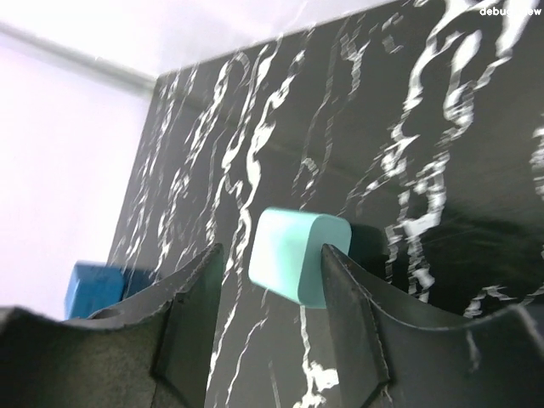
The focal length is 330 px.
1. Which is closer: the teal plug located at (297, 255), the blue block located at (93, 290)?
The teal plug.
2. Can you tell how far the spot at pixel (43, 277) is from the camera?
About 57.3 centimeters.
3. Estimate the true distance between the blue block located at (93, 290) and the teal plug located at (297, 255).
About 37.7 centimeters.
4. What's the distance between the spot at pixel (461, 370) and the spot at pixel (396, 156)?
About 11.8 centimeters.
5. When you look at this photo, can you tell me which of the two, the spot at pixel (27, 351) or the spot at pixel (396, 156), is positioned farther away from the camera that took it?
The spot at pixel (396, 156).
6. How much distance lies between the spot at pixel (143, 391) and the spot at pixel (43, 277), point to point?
About 63.9 centimeters.
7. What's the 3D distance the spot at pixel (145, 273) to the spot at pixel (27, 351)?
About 38.1 centimeters.
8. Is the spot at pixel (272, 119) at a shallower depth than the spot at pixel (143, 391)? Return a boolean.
False
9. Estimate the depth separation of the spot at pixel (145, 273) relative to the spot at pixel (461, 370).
About 34.7 centimeters.
